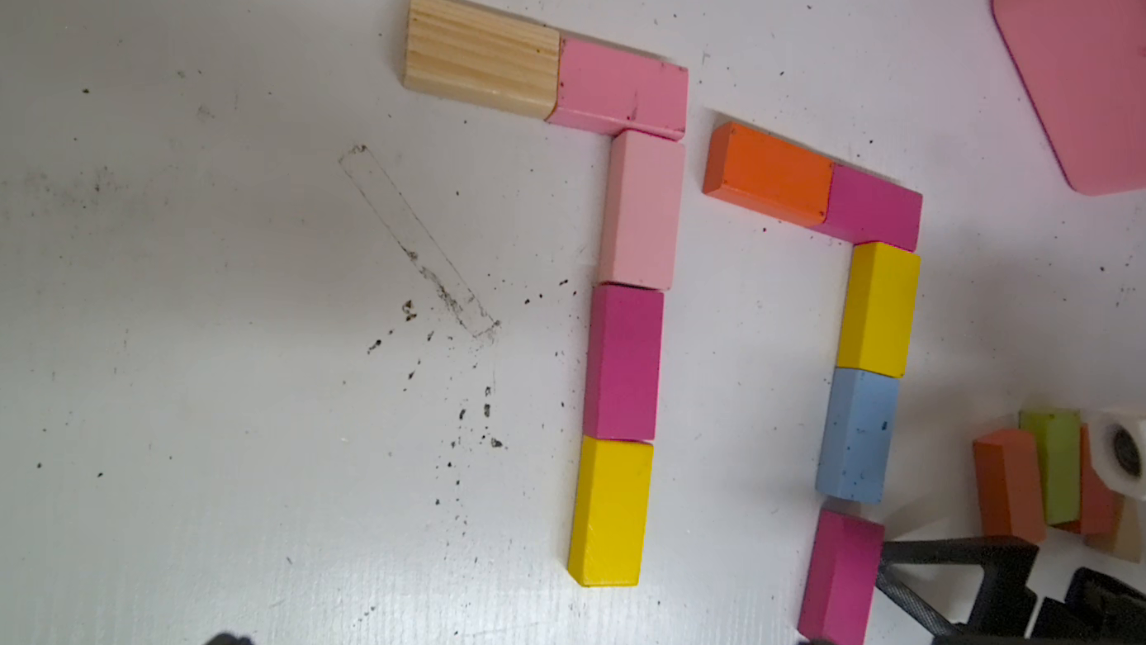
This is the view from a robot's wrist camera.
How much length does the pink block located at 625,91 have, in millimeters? 58 mm
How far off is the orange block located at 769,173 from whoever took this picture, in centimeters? 25 cm
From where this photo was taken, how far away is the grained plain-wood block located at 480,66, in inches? 8 in
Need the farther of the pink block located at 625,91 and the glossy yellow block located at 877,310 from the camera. the glossy yellow block
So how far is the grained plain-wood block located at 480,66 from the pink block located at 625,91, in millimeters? 62 mm
